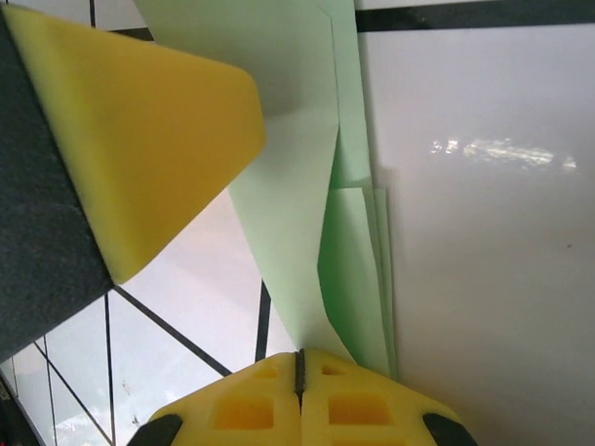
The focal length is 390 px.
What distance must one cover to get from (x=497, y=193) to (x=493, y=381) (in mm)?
34

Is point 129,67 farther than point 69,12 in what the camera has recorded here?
No

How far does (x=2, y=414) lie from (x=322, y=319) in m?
0.425

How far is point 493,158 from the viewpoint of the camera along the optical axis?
63mm

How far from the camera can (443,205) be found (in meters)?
0.070

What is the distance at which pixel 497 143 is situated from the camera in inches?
2.45

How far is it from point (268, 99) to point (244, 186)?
2.3 cm

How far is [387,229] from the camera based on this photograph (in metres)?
0.077

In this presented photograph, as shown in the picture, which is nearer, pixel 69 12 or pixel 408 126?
pixel 408 126

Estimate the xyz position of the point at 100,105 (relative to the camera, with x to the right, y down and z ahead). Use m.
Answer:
(-0.024, -0.015, 0.047)

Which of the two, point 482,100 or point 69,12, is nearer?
point 482,100

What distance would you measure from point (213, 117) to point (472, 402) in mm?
70

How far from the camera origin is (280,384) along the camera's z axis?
0.239ft

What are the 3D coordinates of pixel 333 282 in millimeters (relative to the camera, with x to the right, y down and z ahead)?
(8, 13, 86)

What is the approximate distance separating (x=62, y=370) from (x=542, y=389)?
270mm

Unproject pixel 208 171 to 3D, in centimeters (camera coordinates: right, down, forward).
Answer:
(-1.5, -0.8, 6.3)

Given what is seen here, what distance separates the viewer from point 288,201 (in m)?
0.092

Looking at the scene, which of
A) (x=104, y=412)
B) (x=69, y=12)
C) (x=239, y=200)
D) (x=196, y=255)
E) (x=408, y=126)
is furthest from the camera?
(x=104, y=412)

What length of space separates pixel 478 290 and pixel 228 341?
0.078m

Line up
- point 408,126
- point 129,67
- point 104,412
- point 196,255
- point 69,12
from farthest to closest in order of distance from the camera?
point 104,412 > point 69,12 > point 196,255 > point 408,126 > point 129,67

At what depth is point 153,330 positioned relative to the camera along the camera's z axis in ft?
0.493

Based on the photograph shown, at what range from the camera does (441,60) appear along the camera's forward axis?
66mm

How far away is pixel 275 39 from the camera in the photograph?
0.284 ft
